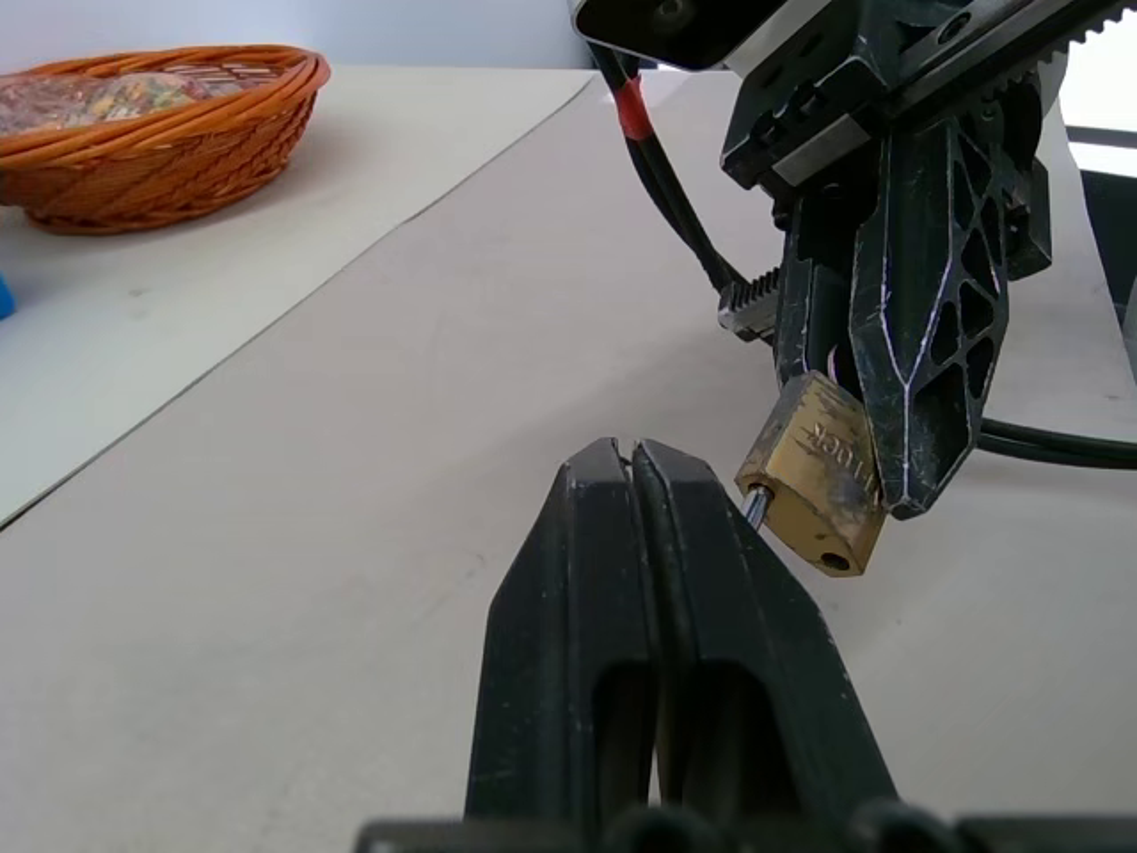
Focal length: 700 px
The camera sees the brass padlock @ column 811, row 454 at a depth of 9.9 centimetres.
The real-world width of the brass padlock @ column 811, row 454 is close to 2.0 centimetres.
